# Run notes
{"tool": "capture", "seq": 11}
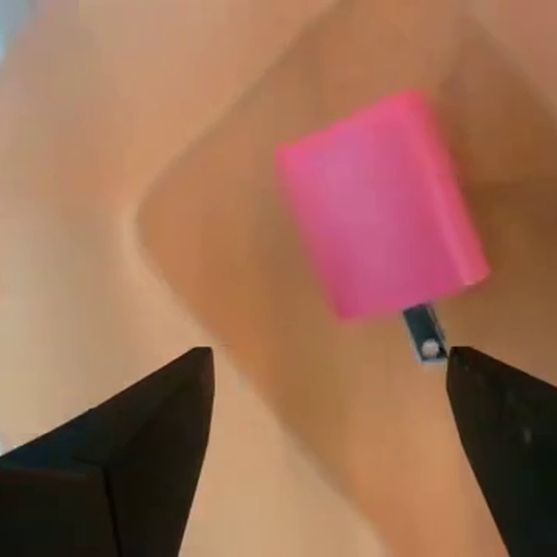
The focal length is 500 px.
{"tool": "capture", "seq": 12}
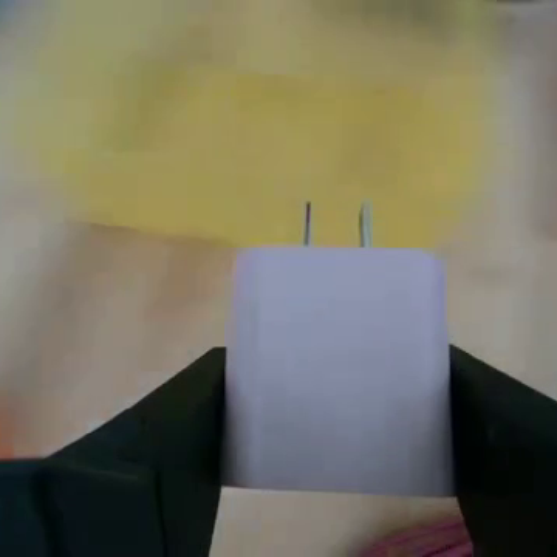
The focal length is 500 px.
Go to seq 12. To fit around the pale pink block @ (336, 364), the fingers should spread four centimetres.
